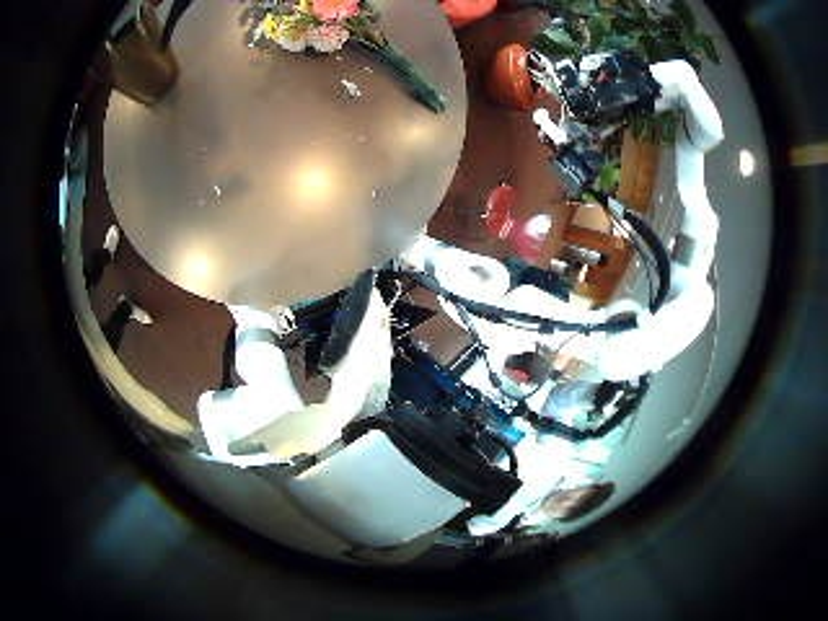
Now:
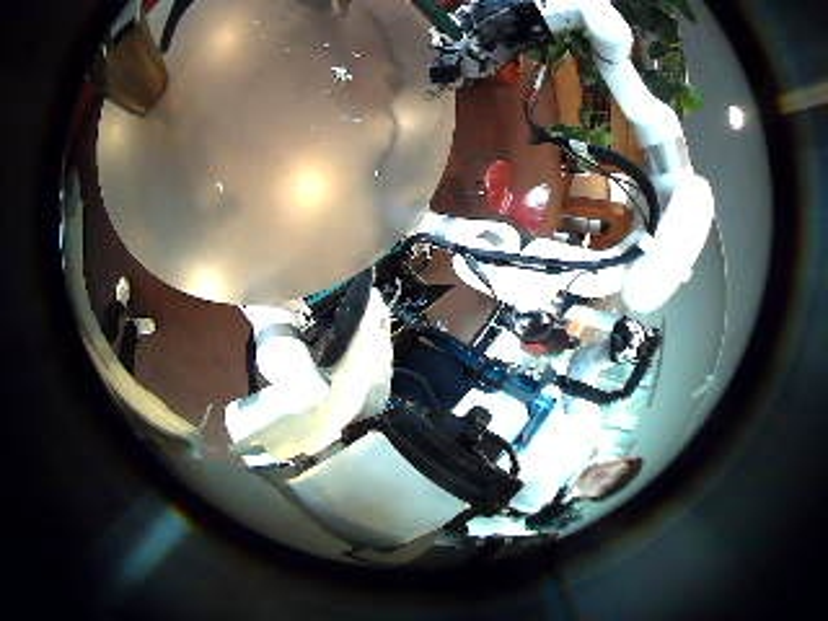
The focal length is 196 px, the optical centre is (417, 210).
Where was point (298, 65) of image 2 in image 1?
[311, 75]
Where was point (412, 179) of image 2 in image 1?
[412, 202]
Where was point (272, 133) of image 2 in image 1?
[277, 142]
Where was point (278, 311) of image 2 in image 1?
[260, 316]
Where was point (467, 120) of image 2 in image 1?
[475, 140]
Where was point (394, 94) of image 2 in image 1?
[404, 117]
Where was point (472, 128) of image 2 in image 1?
[480, 148]
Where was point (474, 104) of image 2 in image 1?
[485, 126]
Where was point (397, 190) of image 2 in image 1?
[395, 211]
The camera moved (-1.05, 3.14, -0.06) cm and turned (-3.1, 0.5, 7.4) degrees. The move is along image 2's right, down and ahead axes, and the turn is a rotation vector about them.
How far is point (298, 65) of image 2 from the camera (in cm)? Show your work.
Match in image 1: (311, 75)
Lens distortion: too large to triangulate
Estimated depth ≈ 26.8 cm
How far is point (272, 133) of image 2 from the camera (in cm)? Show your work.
Match in image 1: (277, 142)
Lens distortion: too large to triangulate
Estimated depth ≈ 26.9 cm
